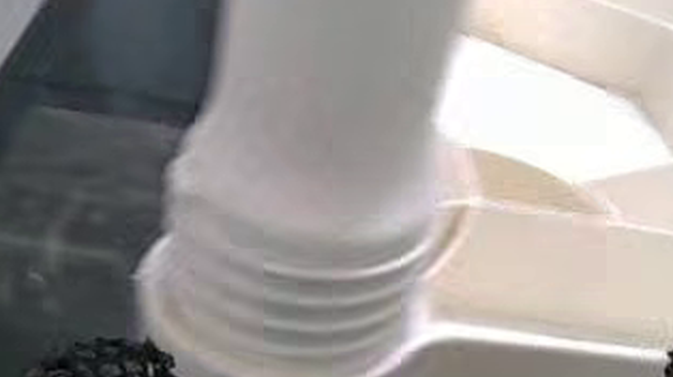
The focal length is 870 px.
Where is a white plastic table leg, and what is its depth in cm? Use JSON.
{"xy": [281, 283], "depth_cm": 14.2}
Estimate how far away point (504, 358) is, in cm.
16.8
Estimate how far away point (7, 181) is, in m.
0.230
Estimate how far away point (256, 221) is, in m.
0.137
